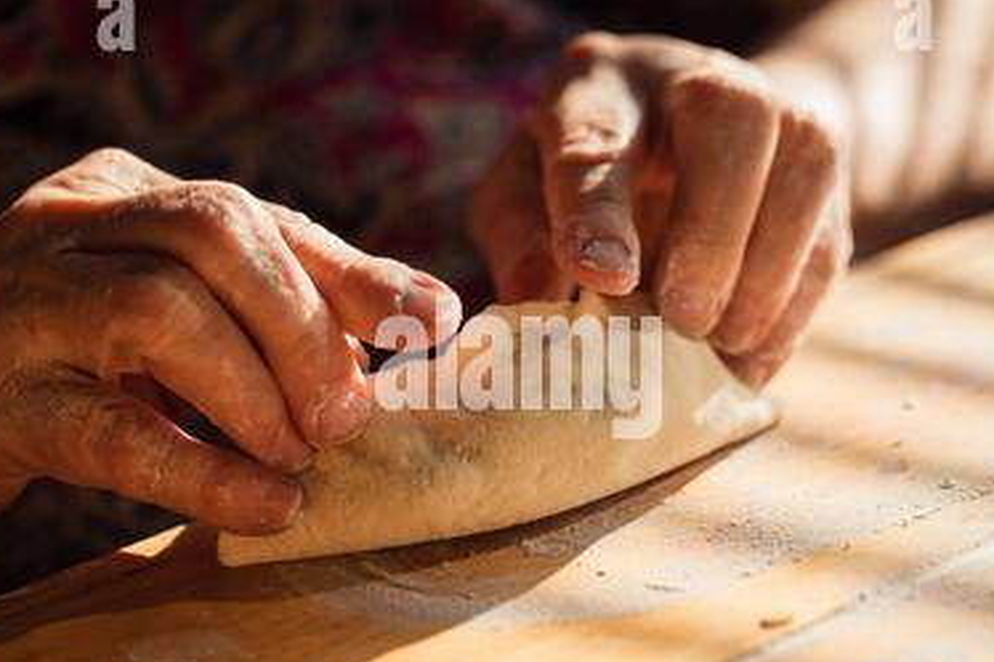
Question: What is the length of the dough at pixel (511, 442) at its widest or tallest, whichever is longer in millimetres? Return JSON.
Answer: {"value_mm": 135}

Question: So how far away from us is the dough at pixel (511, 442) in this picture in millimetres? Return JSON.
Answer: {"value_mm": 610}

